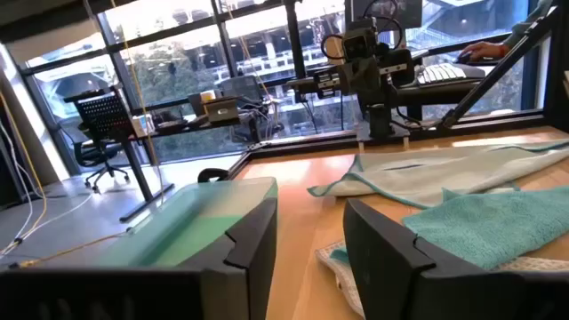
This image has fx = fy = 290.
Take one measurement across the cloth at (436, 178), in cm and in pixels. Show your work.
Physical size ≈ 35.3 cm
Opposite edges: (312, 187), (536, 171)
Apparent size = sqrt((536 - 312)^2 + (187 - 171)^2) = 225 px
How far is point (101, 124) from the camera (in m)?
1.826
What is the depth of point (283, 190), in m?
0.579
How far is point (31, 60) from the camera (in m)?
3.017
